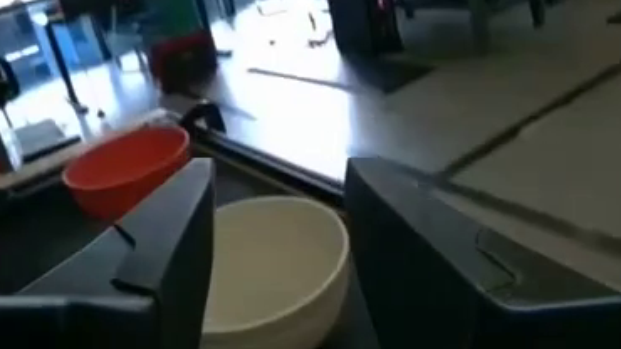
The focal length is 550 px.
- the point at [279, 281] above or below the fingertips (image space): below
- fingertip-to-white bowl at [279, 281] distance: 12.9 in
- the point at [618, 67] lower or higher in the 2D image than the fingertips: higher
